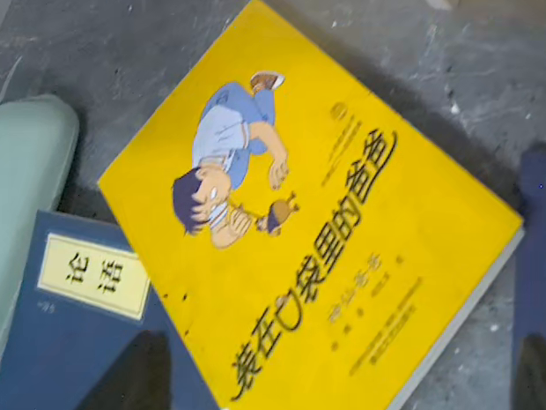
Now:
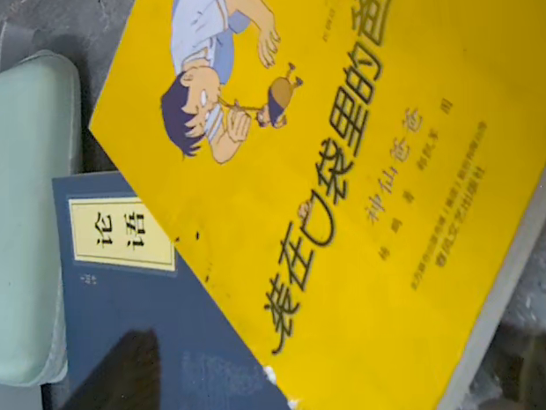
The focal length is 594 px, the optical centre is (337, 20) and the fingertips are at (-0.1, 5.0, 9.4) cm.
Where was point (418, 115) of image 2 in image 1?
[379, 260]
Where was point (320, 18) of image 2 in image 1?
[323, 169]
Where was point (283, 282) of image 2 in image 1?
[252, 349]
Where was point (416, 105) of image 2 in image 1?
[379, 252]
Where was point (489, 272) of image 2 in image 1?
[402, 377]
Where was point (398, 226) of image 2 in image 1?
[348, 330]
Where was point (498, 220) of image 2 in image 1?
[416, 344]
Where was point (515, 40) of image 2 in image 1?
[452, 232]
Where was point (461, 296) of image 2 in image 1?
[380, 388]
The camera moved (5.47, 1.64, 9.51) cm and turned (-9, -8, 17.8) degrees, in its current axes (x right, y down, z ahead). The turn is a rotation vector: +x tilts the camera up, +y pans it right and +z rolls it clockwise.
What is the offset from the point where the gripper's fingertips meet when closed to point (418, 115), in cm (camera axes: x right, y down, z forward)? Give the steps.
Match in image 1: (379, 260)
Lens distortion: small
With the camera's turn undone = (379, 260) rotated by (9, 8, -17.8) degrees = (515, 127)
Parallax in x = 515 - 418 = 97 px
Pixels from centre = 515 - 337 = 178 px
Depth = (focal length * move right - pixels from centre * move ahead) / parallax = (594 * 5.47 - 178 * 9.51) / 97 = (3249.18 - 1692.78) / 97 = 1556.4 / 97 = 16.0 cm
Right of the camera ~ 2.2 cm
Down from the camera ~ 2.4 cm
From the fingertips = (right, down, depth) - fingertips = (2.2, 2.4, 16.0) - (-0.1, 5.0, 9.4) = (2.3, -2.6, 6.6) cm
Between the fingers? no
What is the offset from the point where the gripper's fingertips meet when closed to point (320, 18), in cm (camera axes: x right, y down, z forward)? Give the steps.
Match in image 1: (323, 169)
Lens distortion: small
With the camera's turn undone = (323, 169) rotated by (9, 8, -17.8) degrees = (436, 60)
Parallax in x = 436 - 320 = 116 px
Pixels from centre = 436 - 337 = 99 px
Depth = (focal length * move right - pixels from centre * move ahead) / parallax = (594 * 5.47 - 99 * 9.51) / 116 = (3249.18 - 941.49) / 116 = 2307.69 / 116 = 19.9 cm
Right of the camera = (x - centre x) * depth / focal length = (320 - 337) * 19.9 / 594 = -0.6 cm
Down from the camera = (y - centre y) * depth / focal length = (18 - 20) * 19.9 / 594 = -0.1 cm
From the fingertips = (right, down, depth) - fingertips = (-0.6, -0.1, 19.9) - (-0.1, 5.0, 9.4) = (-0.5, -5.1, 10.5) cm
Between the fingers? no
